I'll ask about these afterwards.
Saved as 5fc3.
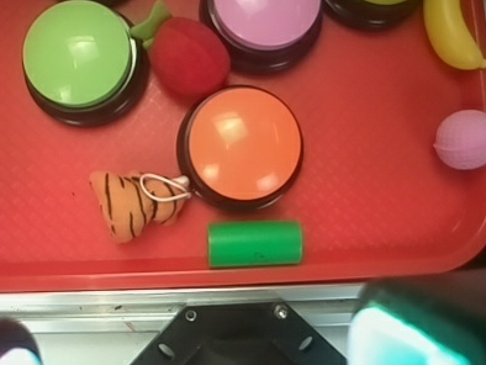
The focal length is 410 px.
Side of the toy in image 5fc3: left.
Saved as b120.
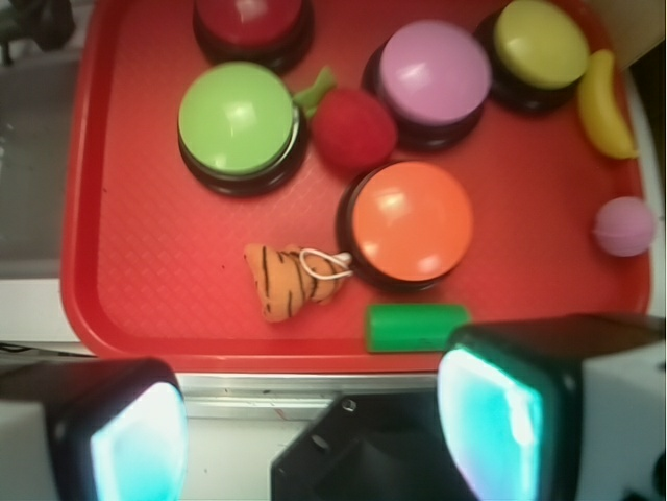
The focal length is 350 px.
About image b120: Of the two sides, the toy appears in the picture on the right.
